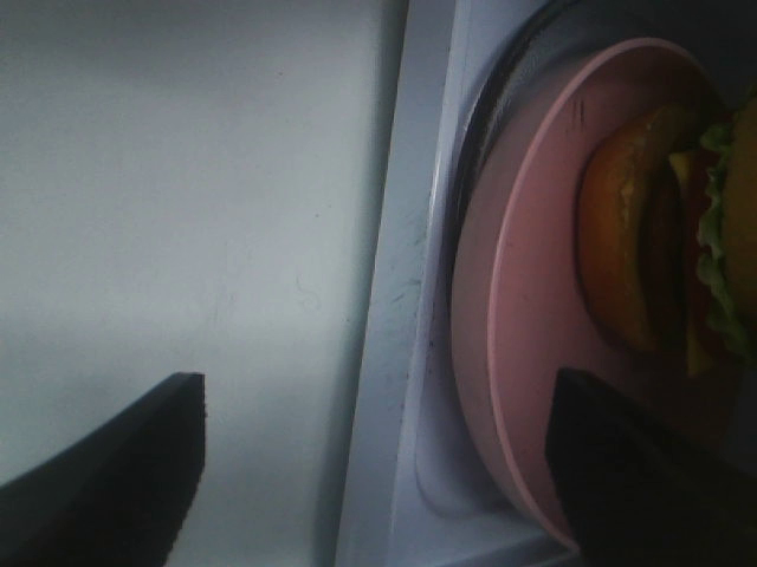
Turned upside down, would this picture show the burger on the gripper's left?

Yes.

To slide the burger toward the centre of the photo, which side of it should I push, right or left?

Right.

